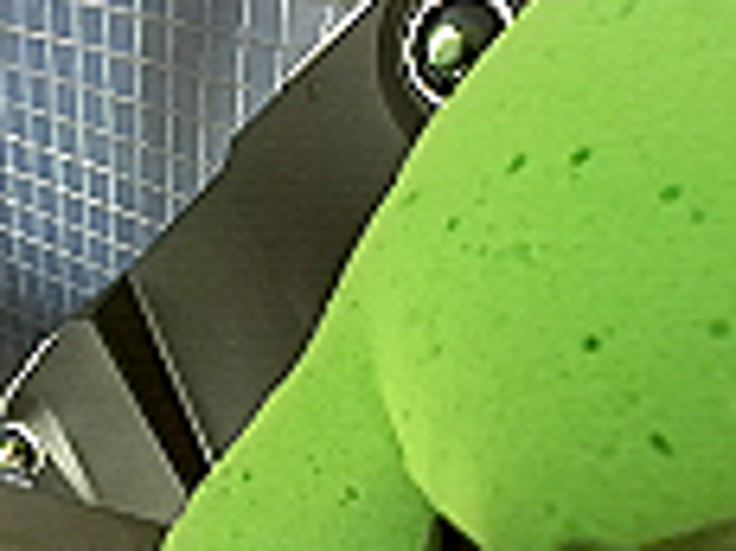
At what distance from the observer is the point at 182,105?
0.695m

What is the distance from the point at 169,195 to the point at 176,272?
32.8 centimetres

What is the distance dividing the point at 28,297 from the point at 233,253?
730 mm

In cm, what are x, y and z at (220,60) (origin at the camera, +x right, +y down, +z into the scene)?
(-16.7, -24.4, 64.9)

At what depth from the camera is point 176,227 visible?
1.473ft

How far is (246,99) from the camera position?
649 mm

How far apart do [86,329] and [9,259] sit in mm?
618

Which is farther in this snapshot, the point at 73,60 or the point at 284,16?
the point at 73,60

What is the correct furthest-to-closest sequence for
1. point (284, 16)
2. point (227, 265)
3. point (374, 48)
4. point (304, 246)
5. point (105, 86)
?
point (105, 86) > point (284, 16) > point (227, 265) > point (304, 246) > point (374, 48)

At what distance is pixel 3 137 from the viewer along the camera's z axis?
87.0 centimetres

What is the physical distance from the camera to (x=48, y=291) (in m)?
0.939

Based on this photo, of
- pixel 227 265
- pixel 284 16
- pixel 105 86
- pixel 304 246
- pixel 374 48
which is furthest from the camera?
pixel 105 86

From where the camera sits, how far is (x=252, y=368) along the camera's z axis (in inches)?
16.64

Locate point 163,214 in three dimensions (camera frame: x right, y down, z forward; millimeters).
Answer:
(-273, -81, 765)

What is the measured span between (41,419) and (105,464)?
85 mm

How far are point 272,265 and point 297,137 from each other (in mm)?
84

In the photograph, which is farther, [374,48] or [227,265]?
[227,265]

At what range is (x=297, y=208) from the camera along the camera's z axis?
33.4 centimetres

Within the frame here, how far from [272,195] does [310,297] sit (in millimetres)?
66

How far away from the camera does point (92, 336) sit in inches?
18.28

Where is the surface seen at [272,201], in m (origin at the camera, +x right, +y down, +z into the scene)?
(-0.058, -0.045, 0.345)

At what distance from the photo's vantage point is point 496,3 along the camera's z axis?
233 mm

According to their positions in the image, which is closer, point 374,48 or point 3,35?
point 374,48
